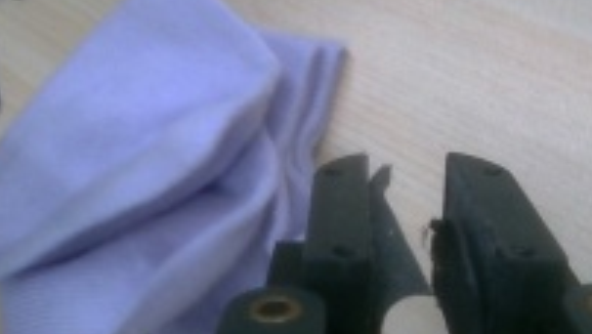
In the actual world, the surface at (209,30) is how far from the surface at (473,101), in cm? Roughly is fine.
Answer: 7 centimeters
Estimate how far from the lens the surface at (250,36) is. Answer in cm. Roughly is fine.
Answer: 16 centimeters
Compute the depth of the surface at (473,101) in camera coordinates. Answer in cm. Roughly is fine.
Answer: 15 centimeters
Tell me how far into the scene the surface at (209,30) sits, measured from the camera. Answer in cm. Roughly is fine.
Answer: 16 centimeters
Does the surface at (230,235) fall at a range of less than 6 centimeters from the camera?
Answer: no
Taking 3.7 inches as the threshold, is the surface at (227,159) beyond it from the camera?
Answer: yes
